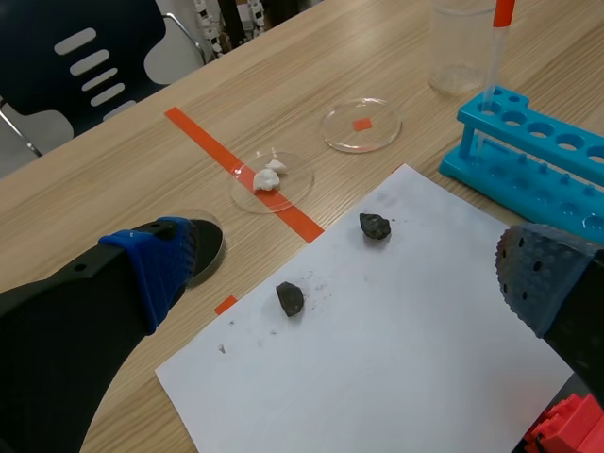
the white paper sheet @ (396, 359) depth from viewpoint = 26.6 centimetres.
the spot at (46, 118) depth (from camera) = 124.7 centimetres.
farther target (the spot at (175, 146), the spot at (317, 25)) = The spot at (317, 25).
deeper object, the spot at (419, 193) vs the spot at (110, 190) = The spot at (110, 190).
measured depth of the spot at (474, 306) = 28.0 centimetres.
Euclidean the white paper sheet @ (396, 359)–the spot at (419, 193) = 16.1 centimetres.
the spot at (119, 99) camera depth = 106.9 centimetres.
